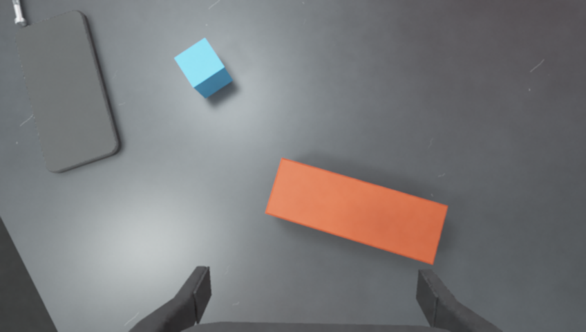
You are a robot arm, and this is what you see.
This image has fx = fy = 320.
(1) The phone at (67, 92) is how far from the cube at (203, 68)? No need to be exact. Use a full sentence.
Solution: The estimated distance from the phone at (67, 92) to the cube at (203, 68) is 144mm.
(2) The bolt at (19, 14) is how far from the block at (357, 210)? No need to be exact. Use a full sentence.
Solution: The estimated distance from the bolt at (19, 14) to the block at (357, 210) is 383mm.
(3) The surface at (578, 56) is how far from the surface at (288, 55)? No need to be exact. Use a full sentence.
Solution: The estimated distance from the surface at (578, 56) to the surface at (288, 55) is 268mm.
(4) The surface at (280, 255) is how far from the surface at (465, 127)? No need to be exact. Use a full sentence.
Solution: The estimated distance from the surface at (280, 255) to the surface at (465, 127) is 207mm.
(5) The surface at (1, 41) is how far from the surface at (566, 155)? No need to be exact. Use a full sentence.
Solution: The estimated distance from the surface at (1, 41) to the surface at (566, 155) is 559mm.
